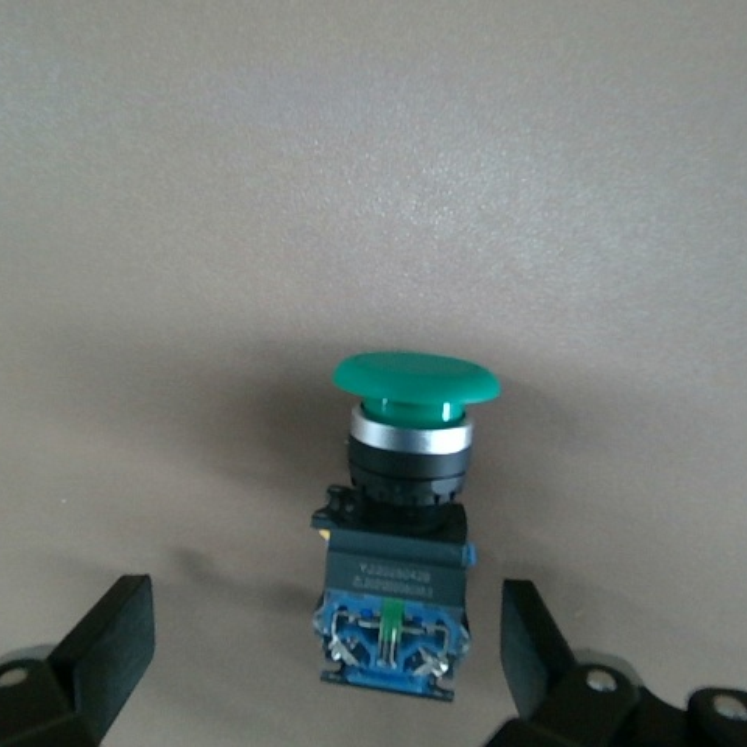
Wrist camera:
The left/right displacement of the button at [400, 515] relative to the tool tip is 1.7 cm to the right.
